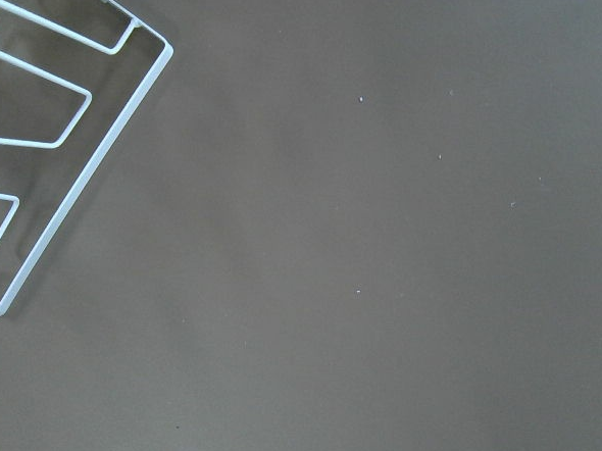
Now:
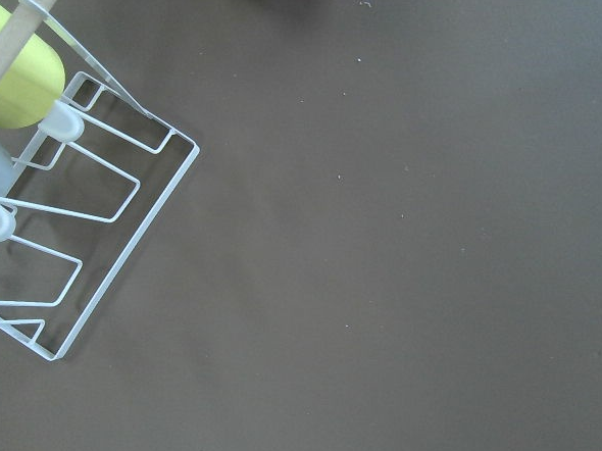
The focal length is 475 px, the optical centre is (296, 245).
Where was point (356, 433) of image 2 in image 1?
[360, 415]
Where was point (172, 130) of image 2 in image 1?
[135, 20]
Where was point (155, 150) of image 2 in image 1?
[111, 49]
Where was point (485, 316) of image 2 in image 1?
[527, 288]
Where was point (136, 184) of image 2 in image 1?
[86, 96]
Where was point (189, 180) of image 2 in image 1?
[159, 92]
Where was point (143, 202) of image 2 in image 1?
[97, 121]
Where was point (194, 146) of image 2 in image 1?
[165, 45]
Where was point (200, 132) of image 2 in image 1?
[173, 25]
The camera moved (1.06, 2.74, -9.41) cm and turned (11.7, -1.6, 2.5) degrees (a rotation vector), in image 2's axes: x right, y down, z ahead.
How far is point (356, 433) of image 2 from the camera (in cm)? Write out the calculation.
In image 1: (360, 415)
Lens distortion: small
With the camera's turn undone = (360, 415) rotated by (-11.7, 1.6, -2.5) degrees = (391, 532)
Shift in y = 532 − 433 = 99 px
Pixels from centre = 532 − 245 = 287 px
Depth = (focal length × move down − pixels from centre × move ahead) ÷ shift = (475 × 2.74 − 287 × (-9.41)) ÷ 99 = (1301.5 − (-2700.67)) ÷ 99 = 4002.17 ÷ 99 = 40.4 cm
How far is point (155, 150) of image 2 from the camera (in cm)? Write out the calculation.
In image 1: (111, 49)
Lens distortion: small
With the camera's turn undone = (111, 49) rotated by (-11.7, 1.6, -2.5) degrees = (130, 164)
Shift in x = 130 − 155 = -25 px
Pixels from centre = 130 − 296 = -166 px
Depth = (focal length × move right − pixels from centre × move ahead) ÷ shift = (475 × 1.06 − (-166) × (-9.41)) ÷ (-25) = (503.5 − 1562.06) ÷ (-25) = -1058.56 ÷ (-25) = 42.3 cm
